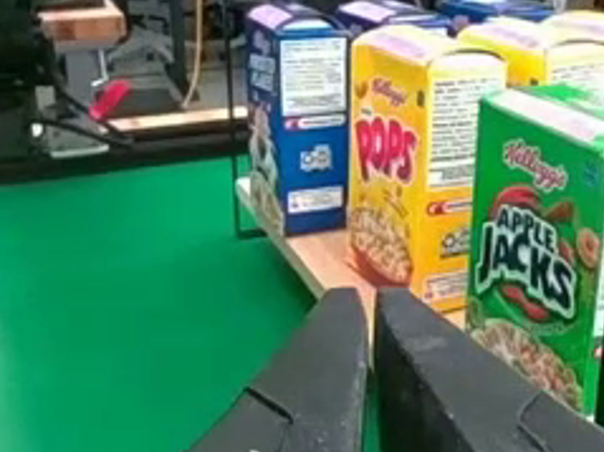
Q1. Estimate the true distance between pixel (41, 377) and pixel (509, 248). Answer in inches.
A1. About 10.2 inches

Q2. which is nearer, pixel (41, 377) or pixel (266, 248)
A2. Pixel (41, 377)

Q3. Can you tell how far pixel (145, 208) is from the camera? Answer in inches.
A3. About 25.9 inches

